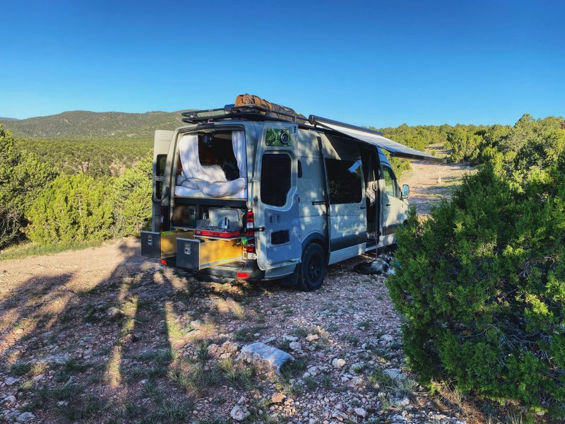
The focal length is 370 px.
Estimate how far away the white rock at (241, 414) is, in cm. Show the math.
Opposite edges: (229, 413), (250, 413)
Actual size: about 15.6 cm
Apparent size = 250 - 229 = 21 px
Depth = focal length * actual size / apparent size = 370 * 15.6 / 21 = 274.9 cm
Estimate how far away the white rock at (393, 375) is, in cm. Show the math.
Opposite edges: (384, 371), (405, 376)
Actual size: about 18.8 cm
Apparent size = sqrt((405 - 384)^2 + (376 - 371)^2) = 22 px
Depth = focal length * actual size / apparent size = 370 * 18.8 / 22 = 316.2 cm
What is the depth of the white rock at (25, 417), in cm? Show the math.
Opposite edges: (15, 420), (34, 415)
Actual size: about 15.0 cm
Apparent size = sqrt((34 - 15)^2 + (420 - 415)^2) = 20 px
Depth = focal length * actual size / apparent size = 370 * 15.0 / 20 = 277.5 cm
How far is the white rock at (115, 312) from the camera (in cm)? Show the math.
Opposite edges: (106, 315), (122, 310)
Actual size: about 23.2 cm
Apparent size = sqrt((122 - 106)^2 + (315 - 310)^2) = 17 px
Depth = focal length * actual size / apparent size = 370 * 23.2 / 17 = 504.9 cm
